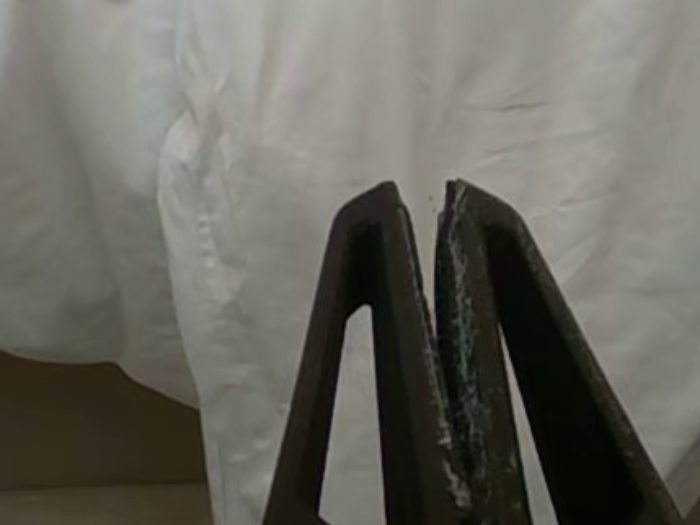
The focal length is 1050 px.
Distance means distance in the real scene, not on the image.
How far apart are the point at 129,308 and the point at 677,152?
253mm

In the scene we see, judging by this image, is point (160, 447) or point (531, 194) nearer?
point (531, 194)

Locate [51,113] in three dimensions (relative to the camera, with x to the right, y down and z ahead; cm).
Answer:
(-12.1, -6.0, 42.6)

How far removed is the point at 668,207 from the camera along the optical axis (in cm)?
44.2

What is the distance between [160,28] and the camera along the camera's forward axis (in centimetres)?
41.5

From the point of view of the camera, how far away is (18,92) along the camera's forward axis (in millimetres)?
417

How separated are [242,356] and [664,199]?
0.187 m

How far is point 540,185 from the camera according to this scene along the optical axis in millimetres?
419

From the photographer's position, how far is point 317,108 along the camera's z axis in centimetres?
39.0

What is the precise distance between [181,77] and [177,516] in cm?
52.9

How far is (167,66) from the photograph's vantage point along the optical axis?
0.419 metres

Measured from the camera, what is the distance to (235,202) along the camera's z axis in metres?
0.396

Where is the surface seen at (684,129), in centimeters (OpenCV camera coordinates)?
(13.7, -5.5, 43.2)

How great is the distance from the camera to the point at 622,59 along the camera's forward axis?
0.412m

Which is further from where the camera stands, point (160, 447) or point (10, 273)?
point (160, 447)

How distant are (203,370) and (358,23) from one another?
151 mm

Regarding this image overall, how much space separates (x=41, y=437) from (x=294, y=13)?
541 mm

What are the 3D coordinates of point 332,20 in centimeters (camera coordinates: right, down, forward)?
(-0.7, -8.9, 38.6)

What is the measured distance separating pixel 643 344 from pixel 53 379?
1.542 ft

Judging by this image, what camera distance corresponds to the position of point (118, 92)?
0.421 metres
